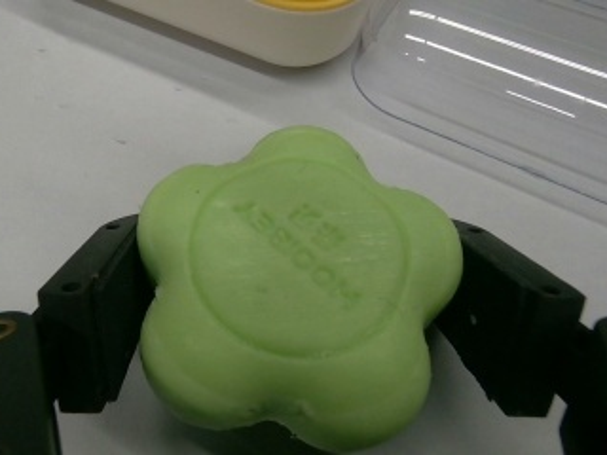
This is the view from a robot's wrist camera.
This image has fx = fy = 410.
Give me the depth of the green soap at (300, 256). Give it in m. Somewhere near 0.064 m.
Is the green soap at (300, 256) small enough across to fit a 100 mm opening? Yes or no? yes
